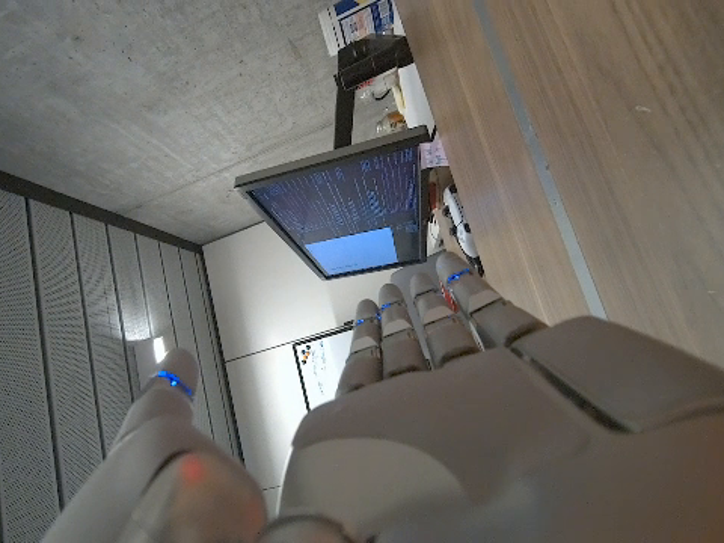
Please compute the straight-line distance between the monitor at (344,204) and the spot at (76,337). Answer in feet. Answer in a sentence.
From the monitor at (344,204) to the spot at (76,337) it is 4.7 feet.

What's the depth to the monitor at (344,204), in feet? Answer in a sentence.
The distance from the camera to the monitor at (344,204) comes out to 2.5 feet.

Depth estimate for the spot at (53,225), please. Answer in feet. Answer in a sentence.
The distance between the lens and the spot at (53,225) is 4.5 feet.

Between the spot at (59,344) and the spot at (223,368), which is nearer the lens? Answer in a sentence.
In the depth comparison of the spot at (223,368) and the spot at (59,344), the closer one is the spot at (59,344).

how far away is the spot at (94,276) from the camera in this shot
Answer in feet. Answer in a sentence.
The distance from the camera to the spot at (94,276) comes out to 5.0 feet.

For the log: distance between the spot at (223,368) and the spot at (53,225), in feet? Answer in a sentence.
distance from the spot at (223,368) to the spot at (53,225) is roughly 4.3 feet

